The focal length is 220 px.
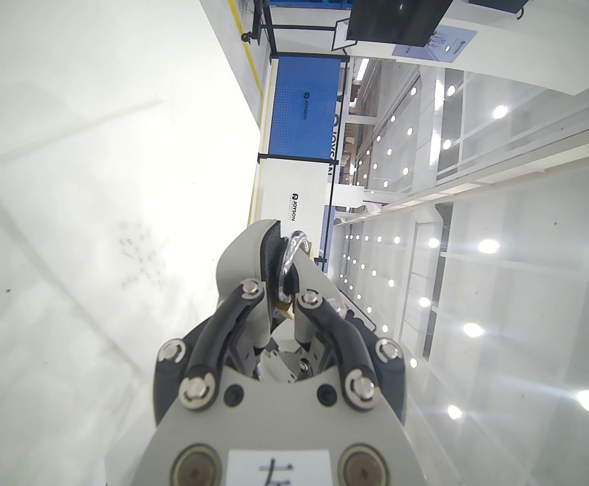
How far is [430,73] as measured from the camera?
630.3 centimetres

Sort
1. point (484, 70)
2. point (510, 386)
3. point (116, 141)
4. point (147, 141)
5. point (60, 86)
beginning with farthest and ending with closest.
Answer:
point (510, 386)
point (484, 70)
point (147, 141)
point (116, 141)
point (60, 86)

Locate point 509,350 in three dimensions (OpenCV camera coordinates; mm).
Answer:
(4740, 2294, 4288)

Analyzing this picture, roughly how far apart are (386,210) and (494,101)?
4.080m

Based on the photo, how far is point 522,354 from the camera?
4.041 meters

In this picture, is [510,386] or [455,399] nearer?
[510,386]

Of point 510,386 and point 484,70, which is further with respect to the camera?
point 510,386

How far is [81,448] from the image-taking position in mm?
201

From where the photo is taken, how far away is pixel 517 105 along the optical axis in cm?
420.7

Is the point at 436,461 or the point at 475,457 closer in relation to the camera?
the point at 475,457

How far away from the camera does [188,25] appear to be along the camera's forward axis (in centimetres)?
25.7

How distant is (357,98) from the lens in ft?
26.820

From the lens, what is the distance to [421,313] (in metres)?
6.499

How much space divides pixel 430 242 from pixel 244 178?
287.43 inches

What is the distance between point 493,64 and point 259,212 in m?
3.525

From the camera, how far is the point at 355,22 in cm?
191.1

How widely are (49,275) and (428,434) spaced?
29.150 ft

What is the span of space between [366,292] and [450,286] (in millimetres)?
3487

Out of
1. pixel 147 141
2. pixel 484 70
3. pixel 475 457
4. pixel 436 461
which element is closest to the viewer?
pixel 147 141

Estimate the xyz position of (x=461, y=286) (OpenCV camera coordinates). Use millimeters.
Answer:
(4496, 1145, 5474)

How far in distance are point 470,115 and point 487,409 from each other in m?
7.089

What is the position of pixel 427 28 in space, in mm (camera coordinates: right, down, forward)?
(1252, -1900, 1774)

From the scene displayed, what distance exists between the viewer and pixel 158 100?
23.8cm
